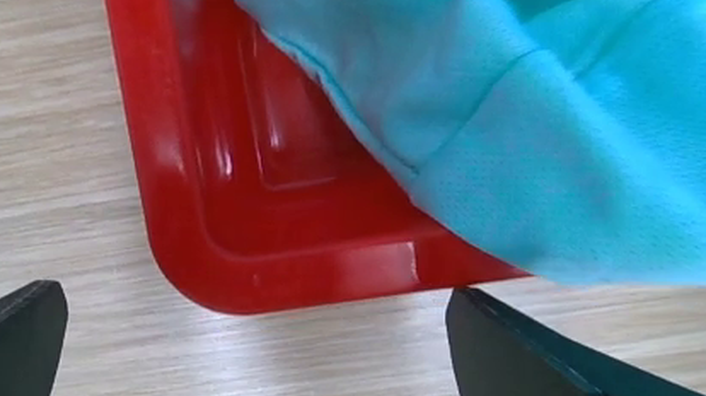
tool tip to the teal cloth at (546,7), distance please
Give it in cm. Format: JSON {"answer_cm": 9.2}
